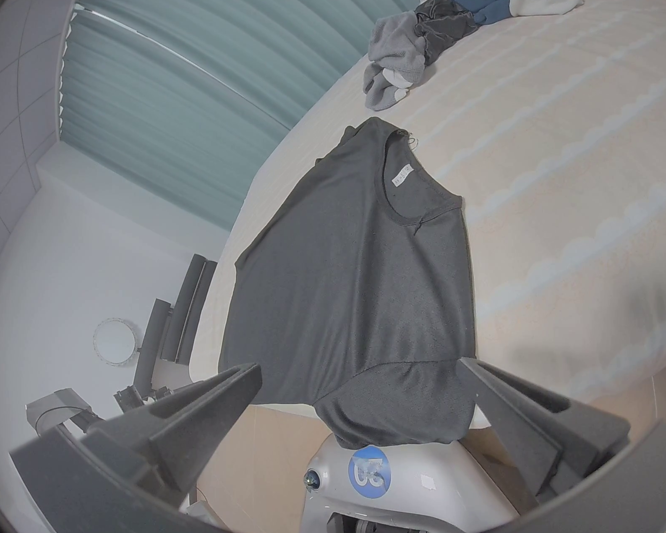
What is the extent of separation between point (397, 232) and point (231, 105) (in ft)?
6.493

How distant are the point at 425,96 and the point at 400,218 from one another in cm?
25.1

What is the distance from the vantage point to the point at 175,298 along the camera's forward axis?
6.827ft

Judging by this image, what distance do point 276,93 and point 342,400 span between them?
1901 millimetres

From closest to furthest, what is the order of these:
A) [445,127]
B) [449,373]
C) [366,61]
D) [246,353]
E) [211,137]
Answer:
1. [449,373]
2. [445,127]
3. [246,353]
4. [366,61]
5. [211,137]

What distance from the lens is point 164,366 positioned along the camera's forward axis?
197.3 centimetres

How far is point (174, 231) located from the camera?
2226 millimetres

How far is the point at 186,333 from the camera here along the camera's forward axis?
6.551ft

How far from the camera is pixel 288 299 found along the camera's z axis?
1.186ft

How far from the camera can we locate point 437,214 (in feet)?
0.628

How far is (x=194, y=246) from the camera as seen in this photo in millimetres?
2378

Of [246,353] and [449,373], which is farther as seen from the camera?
[246,353]

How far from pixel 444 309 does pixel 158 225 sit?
2.897 m

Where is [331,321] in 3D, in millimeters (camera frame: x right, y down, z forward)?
(-2, 66, 258)

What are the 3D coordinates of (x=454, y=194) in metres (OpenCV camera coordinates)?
(0.119, -0.070, 0.186)

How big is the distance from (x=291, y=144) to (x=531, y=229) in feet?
3.725

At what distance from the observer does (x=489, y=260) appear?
14.2cm

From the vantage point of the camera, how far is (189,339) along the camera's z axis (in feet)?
6.565

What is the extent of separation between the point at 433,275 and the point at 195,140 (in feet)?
7.891

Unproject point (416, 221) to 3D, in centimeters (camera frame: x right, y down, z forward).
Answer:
(8.5, -4.6, 21.1)

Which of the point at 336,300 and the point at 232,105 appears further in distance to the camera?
the point at 232,105

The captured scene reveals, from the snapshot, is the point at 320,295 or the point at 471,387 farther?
the point at 320,295

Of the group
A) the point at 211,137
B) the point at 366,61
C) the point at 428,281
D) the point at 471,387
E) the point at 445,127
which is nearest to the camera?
the point at 471,387
